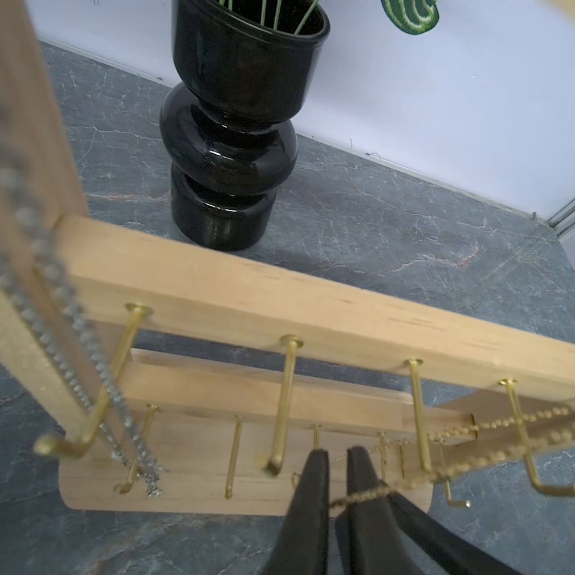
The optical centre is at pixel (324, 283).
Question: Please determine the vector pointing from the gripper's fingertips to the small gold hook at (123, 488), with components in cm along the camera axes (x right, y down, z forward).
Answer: [-11.9, 5.9, 9.0]

